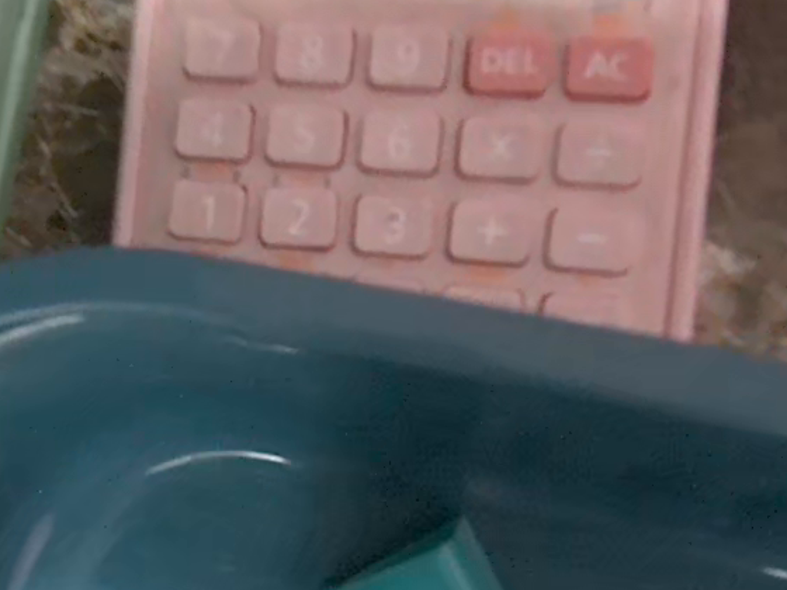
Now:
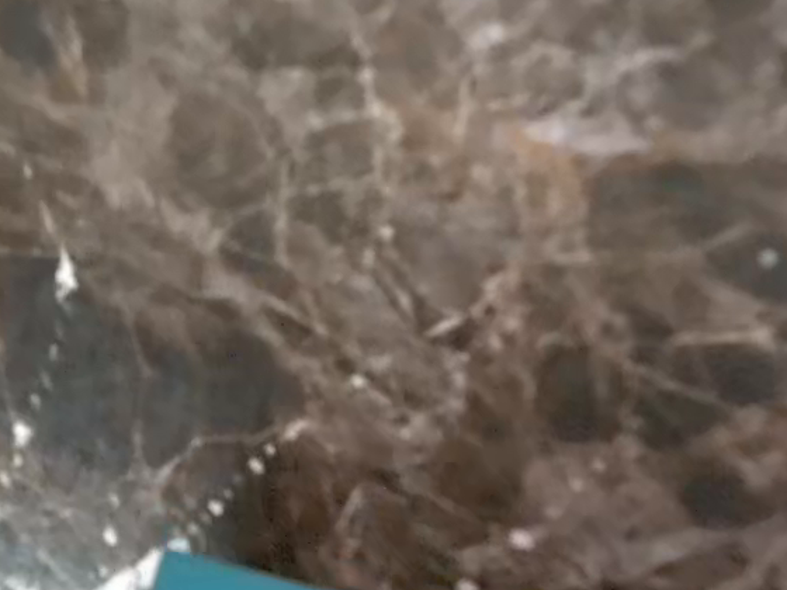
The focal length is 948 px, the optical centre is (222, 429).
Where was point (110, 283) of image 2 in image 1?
out of view
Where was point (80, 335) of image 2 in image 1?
out of view
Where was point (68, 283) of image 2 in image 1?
out of view
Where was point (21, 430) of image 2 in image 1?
out of view
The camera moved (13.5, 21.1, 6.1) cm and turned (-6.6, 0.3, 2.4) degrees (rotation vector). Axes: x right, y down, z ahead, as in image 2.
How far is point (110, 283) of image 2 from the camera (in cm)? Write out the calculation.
Match in image 1: out of view, so can't triangulate
Estimated depth ~ 9.6 cm
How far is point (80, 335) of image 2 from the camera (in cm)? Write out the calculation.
Match in image 1: out of view, so can't triangulate
Estimated depth ~ 9.7 cm
